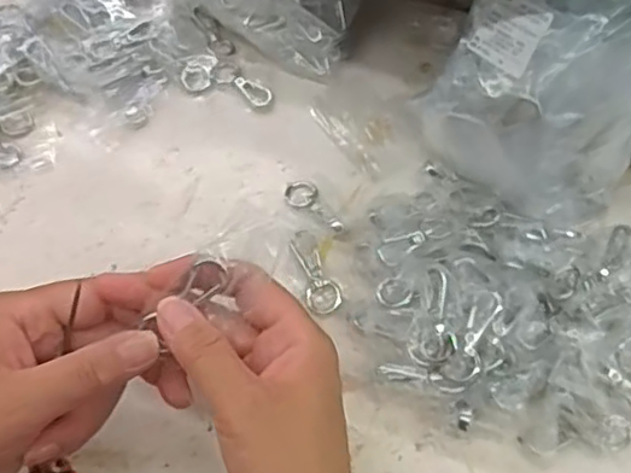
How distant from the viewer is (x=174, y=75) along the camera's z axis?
21.15 inches

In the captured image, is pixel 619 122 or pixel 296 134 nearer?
pixel 619 122

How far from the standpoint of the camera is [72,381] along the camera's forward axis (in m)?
0.323

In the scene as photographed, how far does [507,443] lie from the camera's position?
0.410 m

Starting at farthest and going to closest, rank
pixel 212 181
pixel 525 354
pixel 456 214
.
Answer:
pixel 212 181
pixel 456 214
pixel 525 354

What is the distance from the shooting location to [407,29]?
571 mm

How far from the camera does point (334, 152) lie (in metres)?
0.508

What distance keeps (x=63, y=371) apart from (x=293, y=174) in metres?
0.227

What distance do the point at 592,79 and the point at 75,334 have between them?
31.1 centimetres

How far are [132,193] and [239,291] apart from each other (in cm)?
18.3

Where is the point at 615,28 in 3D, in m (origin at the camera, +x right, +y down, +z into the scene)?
(0.162, -0.112, 0.369)

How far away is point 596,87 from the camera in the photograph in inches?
15.24

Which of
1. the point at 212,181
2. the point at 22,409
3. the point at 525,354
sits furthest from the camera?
the point at 212,181

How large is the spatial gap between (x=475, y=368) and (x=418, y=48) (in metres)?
0.279

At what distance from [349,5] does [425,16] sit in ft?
0.293

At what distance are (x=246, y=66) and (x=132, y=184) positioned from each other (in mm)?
134

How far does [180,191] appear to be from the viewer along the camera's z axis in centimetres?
49.5

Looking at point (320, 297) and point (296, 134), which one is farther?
point (296, 134)

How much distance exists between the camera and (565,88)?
1.287 feet

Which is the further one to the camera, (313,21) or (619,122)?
(313,21)

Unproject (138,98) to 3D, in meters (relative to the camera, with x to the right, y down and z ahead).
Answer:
(-0.132, -0.103, 0.520)

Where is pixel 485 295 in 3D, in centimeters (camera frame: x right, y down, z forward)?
(10.0, 3.4, 40.5)

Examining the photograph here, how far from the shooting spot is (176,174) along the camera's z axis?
19.72 inches
